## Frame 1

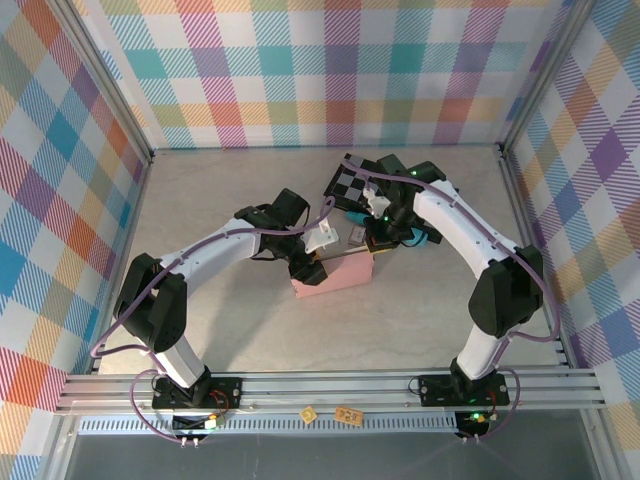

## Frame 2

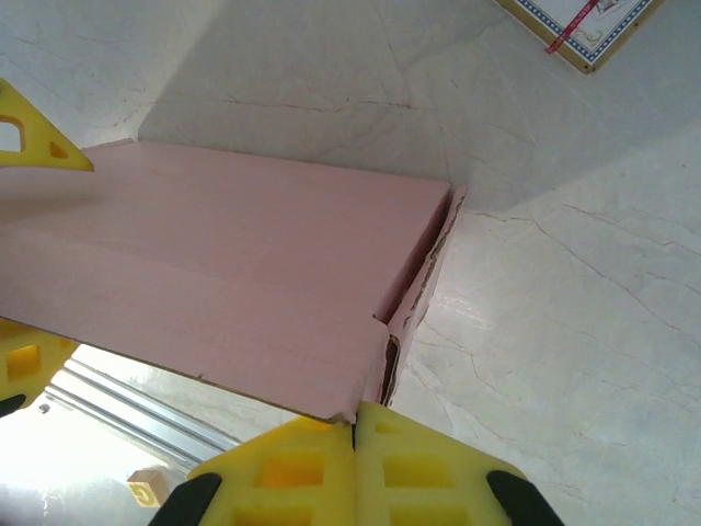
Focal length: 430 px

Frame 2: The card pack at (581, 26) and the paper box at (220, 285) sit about 0.163 meters from each other.
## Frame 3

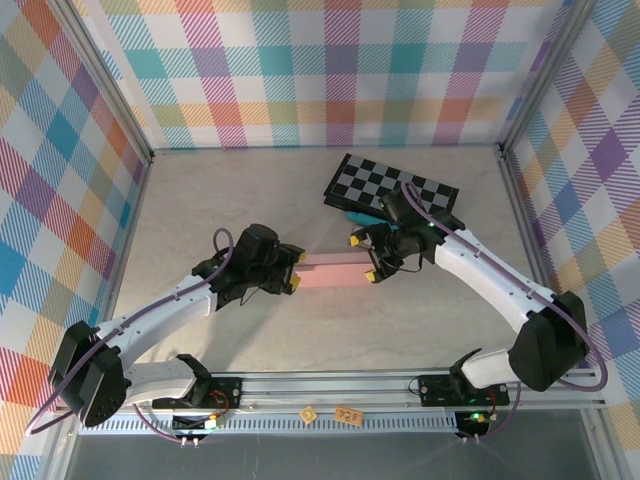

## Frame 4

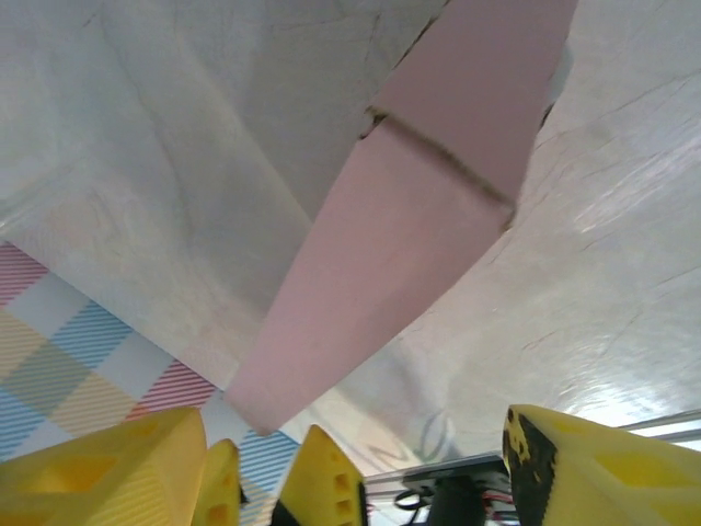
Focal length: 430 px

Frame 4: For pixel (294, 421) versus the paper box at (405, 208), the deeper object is pixel (294, 421).
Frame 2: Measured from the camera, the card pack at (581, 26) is 0.162 meters away.
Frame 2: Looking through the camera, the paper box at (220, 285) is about 0.114 meters away.
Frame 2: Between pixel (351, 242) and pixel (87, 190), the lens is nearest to pixel (351, 242).
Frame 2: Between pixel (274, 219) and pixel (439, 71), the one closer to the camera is pixel (274, 219).
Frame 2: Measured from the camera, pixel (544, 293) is 0.224 meters away.
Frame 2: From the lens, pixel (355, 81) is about 0.213 meters away.
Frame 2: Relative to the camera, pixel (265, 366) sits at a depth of 0.089 meters.
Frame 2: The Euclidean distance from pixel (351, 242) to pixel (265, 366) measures 0.065 meters.
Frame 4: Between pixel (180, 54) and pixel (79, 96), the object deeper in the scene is pixel (79, 96).
